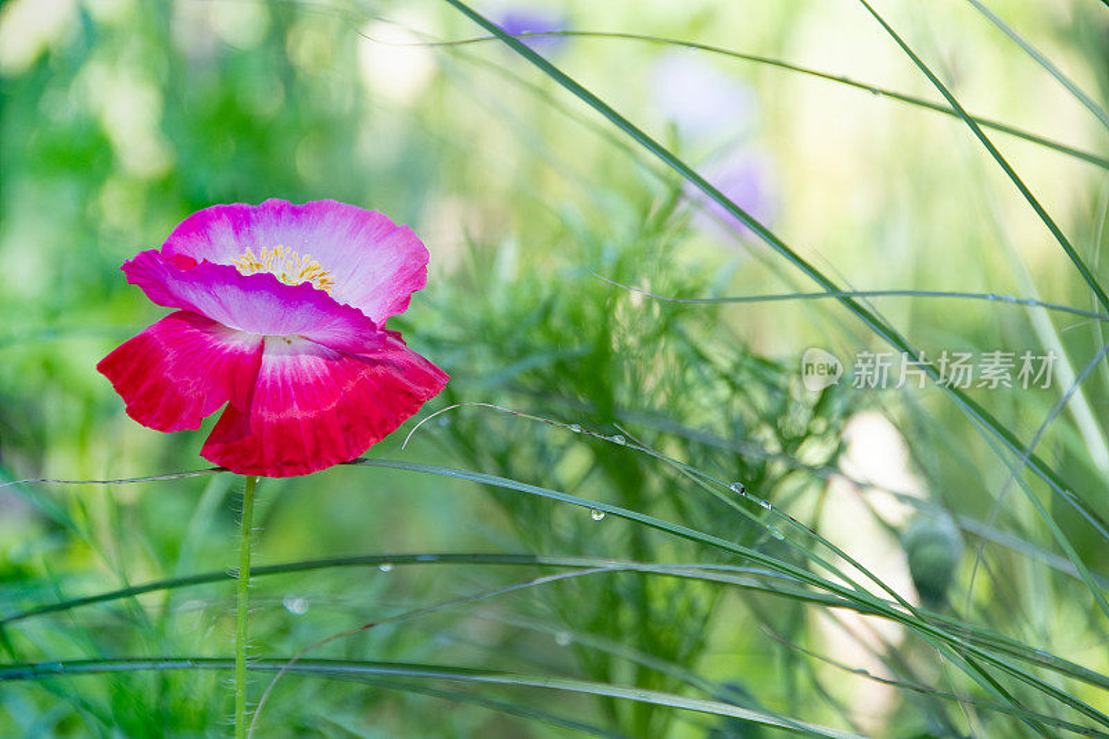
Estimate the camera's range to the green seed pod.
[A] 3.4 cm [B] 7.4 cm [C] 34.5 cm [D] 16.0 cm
C
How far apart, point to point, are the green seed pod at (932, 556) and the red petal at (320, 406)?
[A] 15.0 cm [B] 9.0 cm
A
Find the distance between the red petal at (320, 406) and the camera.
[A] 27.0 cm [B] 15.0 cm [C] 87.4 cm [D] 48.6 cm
A
